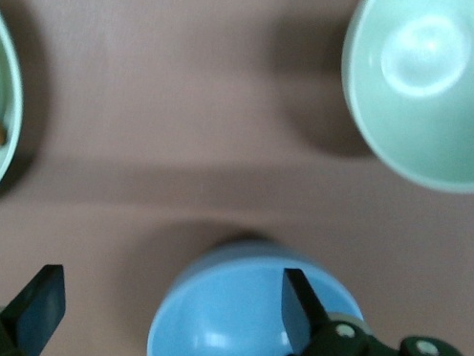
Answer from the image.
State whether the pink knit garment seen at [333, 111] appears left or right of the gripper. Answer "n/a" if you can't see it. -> n/a
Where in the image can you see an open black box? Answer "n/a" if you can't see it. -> n/a
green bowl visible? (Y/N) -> Y
